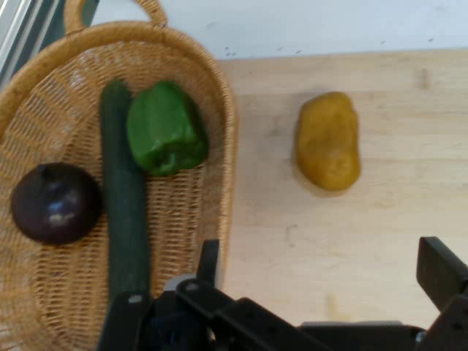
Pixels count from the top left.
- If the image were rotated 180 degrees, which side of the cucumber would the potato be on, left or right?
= left
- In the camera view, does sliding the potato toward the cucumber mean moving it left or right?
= left
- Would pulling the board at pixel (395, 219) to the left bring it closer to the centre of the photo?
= yes
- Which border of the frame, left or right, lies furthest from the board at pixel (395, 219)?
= left
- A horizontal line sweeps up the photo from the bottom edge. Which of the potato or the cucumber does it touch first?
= the cucumber
